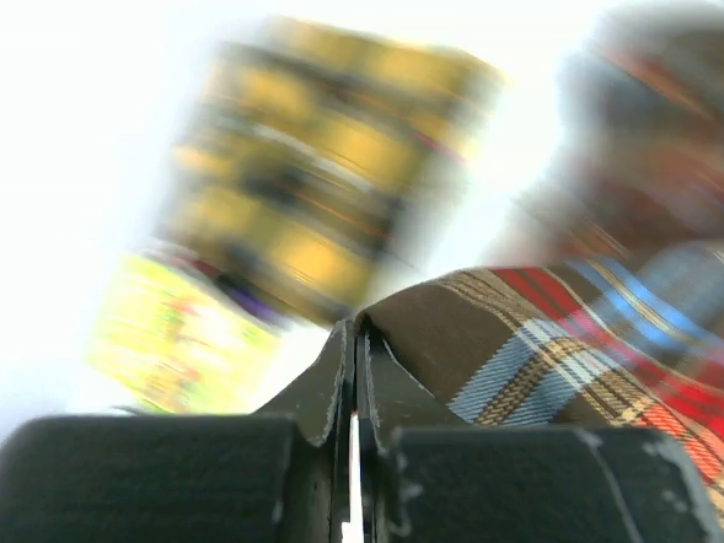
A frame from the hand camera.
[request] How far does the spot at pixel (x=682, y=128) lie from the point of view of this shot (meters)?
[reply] about 0.397 meters
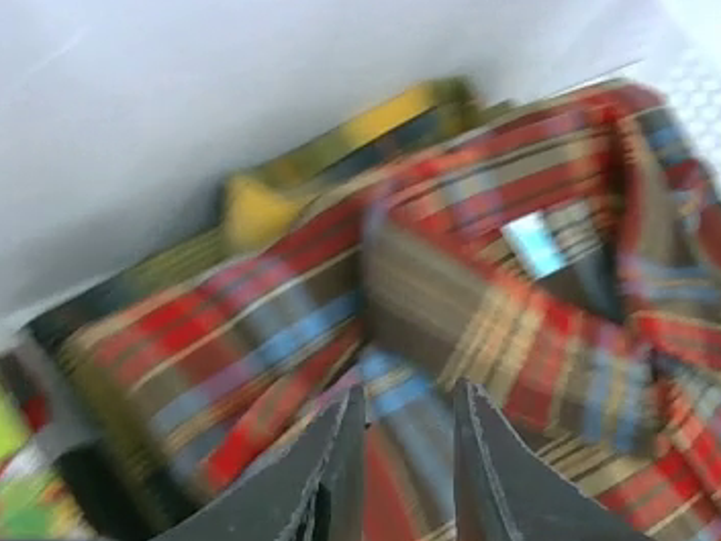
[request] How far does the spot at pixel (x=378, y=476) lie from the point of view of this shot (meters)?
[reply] about 0.237 meters
